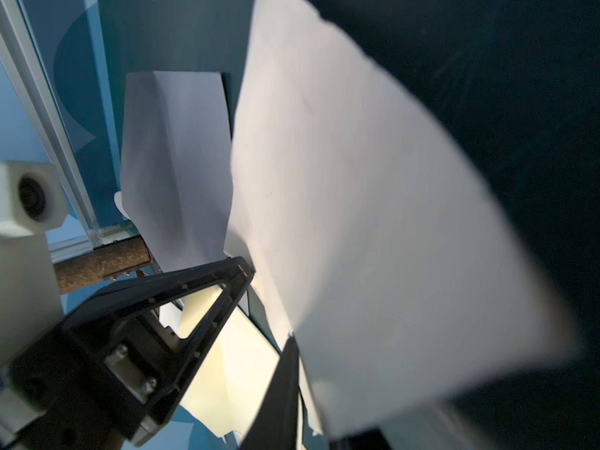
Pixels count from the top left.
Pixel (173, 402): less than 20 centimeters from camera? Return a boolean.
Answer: true
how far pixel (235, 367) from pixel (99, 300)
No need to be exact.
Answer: approximately 0.15 meters
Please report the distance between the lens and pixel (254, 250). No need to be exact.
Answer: approximately 0.14 meters
